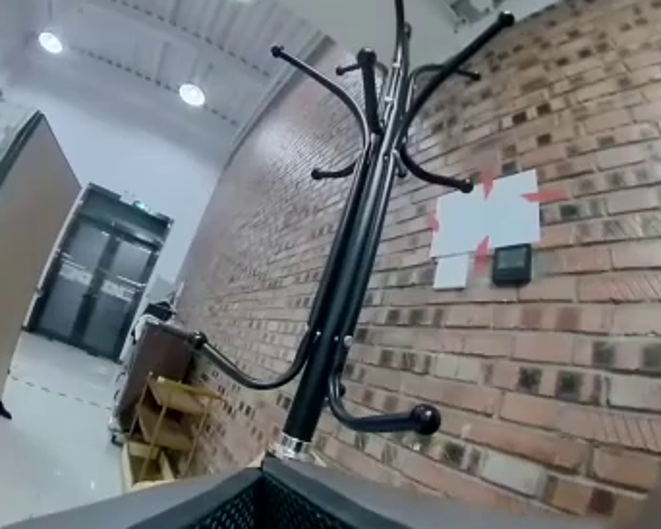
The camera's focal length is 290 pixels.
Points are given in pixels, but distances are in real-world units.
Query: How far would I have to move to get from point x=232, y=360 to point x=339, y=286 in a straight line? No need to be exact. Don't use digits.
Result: one hundred forty-two centimetres
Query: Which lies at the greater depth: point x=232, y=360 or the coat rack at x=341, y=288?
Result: point x=232, y=360
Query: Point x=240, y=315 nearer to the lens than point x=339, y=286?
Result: no
